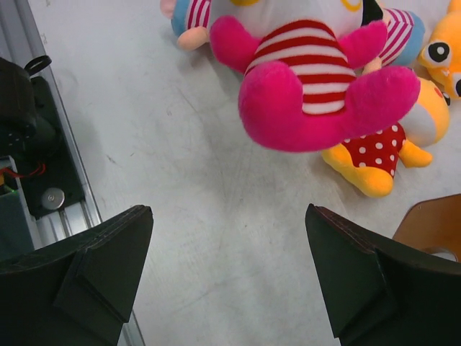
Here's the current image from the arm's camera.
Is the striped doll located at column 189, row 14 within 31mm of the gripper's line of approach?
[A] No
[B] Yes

A

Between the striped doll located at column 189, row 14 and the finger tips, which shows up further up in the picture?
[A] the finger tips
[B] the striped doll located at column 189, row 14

B

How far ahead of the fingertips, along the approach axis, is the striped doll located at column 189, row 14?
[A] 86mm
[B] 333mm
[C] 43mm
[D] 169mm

B

